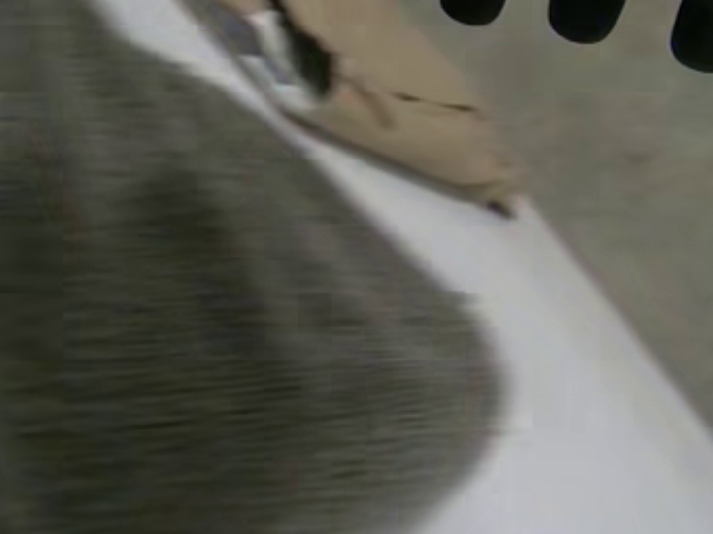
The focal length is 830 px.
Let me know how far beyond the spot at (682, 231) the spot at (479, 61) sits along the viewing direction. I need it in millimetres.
It's 155 mm deeper.
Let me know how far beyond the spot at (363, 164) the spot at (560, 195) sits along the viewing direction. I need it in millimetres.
It's 291 mm deeper.
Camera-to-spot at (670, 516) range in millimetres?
I'd estimate 464 mm.
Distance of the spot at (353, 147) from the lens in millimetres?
The depth is 518 mm.
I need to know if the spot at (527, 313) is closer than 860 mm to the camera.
yes
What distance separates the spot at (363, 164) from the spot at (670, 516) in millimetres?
Straight line: 272 mm.
